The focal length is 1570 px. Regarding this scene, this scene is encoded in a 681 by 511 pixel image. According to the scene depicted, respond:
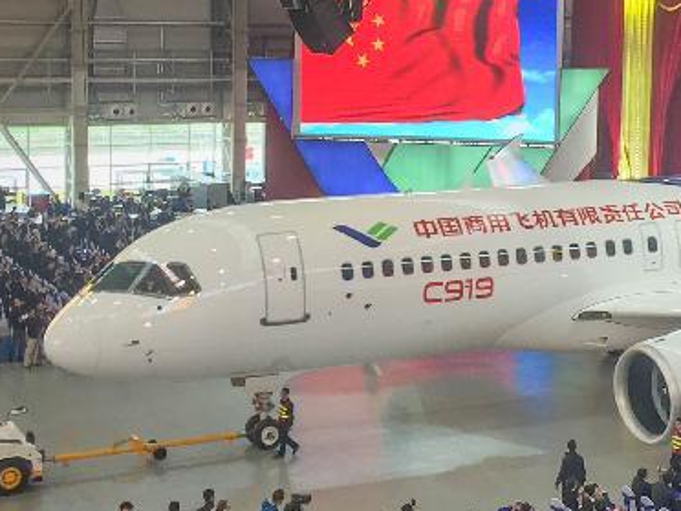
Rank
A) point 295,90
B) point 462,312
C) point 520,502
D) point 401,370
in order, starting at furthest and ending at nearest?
1. point 295,90
2. point 401,370
3. point 462,312
4. point 520,502

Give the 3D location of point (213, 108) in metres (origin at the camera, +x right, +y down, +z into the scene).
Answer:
(-3.50, -4.07, 44.29)

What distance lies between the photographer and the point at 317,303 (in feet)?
68.0

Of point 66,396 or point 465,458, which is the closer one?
point 465,458

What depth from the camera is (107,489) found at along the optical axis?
19910mm

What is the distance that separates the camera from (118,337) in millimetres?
20002

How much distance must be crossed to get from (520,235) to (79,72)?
22433 mm

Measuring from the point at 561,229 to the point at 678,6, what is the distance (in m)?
20.0

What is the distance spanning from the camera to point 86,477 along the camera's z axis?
2043cm

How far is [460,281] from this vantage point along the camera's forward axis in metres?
21.7

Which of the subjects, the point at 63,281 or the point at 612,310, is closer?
the point at 612,310

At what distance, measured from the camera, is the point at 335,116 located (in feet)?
131

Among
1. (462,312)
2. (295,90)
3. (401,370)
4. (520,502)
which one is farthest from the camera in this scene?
(295,90)

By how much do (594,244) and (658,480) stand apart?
4800 mm

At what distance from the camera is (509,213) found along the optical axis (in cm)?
2251

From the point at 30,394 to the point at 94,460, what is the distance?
412 centimetres

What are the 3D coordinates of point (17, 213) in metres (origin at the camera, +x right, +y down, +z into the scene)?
(-7.78, -1.02, 39.14)

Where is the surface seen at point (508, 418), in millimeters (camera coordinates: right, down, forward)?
(2459, 2399, 22985)

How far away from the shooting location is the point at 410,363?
27.0 m

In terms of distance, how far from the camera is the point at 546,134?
40959 millimetres

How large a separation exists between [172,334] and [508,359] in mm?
8710

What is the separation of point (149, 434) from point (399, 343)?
376 centimetres

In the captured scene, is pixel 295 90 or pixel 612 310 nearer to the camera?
pixel 612 310
